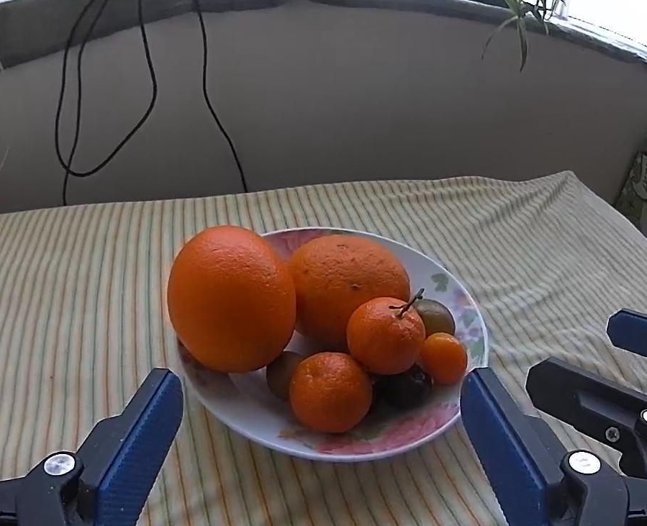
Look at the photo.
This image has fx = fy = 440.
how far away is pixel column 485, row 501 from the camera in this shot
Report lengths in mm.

191 mm from the camera.

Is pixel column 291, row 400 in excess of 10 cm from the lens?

Yes.

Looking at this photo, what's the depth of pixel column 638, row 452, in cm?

Maybe 8.7 cm.

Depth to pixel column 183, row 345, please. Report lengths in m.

0.208 m from the camera.

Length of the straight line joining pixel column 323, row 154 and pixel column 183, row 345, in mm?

It comes to 406 mm.

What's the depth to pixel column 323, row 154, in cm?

About 56.4 cm.

